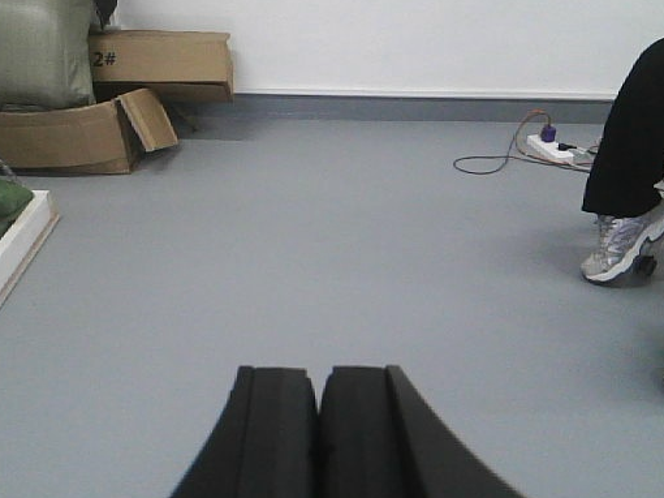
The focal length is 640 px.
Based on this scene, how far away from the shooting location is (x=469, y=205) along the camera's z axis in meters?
2.152

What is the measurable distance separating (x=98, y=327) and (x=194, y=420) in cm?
40.1

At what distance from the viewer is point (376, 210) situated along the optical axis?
2106 mm

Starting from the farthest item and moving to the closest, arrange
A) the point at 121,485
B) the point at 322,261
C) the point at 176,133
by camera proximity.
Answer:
the point at 176,133, the point at 322,261, the point at 121,485

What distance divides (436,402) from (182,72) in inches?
61.66

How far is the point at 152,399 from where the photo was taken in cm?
136.0

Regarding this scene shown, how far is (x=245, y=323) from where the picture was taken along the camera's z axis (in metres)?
1.586

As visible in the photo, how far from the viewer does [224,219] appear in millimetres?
2016

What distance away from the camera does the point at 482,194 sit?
2219 mm

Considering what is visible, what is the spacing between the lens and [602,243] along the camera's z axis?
5.763ft

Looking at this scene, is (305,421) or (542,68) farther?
(542,68)

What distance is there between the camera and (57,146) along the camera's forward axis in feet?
7.056

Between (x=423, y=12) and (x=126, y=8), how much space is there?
45.70 inches

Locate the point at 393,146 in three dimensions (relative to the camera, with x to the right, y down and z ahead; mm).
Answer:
(244, -405, 2552)

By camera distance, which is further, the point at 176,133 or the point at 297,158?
the point at 176,133

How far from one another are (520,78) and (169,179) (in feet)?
4.882

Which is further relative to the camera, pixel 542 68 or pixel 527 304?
pixel 542 68

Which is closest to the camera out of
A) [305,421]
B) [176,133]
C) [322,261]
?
[305,421]

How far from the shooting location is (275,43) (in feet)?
8.510

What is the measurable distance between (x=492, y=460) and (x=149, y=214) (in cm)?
128.7

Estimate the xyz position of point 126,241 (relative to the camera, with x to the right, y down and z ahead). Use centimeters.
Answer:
(-60.3, -2.1, 188.7)

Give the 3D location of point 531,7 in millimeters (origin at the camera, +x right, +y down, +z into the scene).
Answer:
(772, -936, 2518)

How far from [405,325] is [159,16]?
1.684 metres
